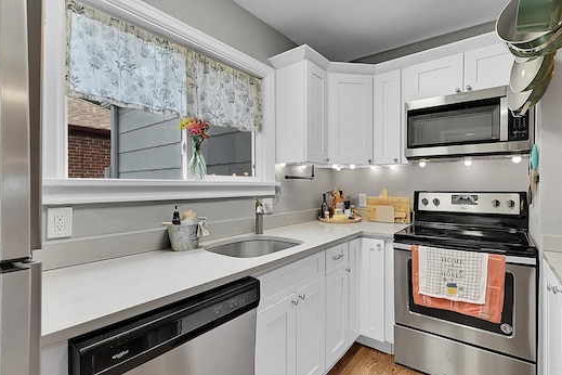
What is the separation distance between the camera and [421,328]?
2005 mm

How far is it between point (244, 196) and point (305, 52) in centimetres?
121

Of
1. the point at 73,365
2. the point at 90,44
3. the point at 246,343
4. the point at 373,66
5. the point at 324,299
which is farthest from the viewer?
the point at 373,66

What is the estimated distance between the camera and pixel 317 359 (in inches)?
72.3

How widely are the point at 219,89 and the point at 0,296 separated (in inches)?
71.6

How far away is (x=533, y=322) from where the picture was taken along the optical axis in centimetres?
162

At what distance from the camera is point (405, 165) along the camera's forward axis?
2.81 meters

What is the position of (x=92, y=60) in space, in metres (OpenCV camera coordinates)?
(-0.90, -0.61, 1.54)

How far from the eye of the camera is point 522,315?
165cm

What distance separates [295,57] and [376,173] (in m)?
1.34

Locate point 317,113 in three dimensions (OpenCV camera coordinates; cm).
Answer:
(31, -62, 255)

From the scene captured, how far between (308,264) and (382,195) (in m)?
1.44

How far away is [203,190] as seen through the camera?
199 centimetres

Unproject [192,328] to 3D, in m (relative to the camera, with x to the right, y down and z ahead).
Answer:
(-0.31, 0.49, 1.10)

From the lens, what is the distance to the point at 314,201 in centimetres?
304

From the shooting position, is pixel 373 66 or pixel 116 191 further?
pixel 373 66

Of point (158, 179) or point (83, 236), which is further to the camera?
point (158, 179)

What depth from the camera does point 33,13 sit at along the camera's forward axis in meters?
0.61

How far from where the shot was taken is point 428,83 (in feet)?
7.85

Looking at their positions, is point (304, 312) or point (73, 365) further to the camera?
point (304, 312)

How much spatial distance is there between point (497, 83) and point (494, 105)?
0.16 metres

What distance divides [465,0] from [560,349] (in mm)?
2250

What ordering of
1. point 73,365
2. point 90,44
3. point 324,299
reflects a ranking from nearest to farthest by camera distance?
point 73,365 < point 90,44 < point 324,299
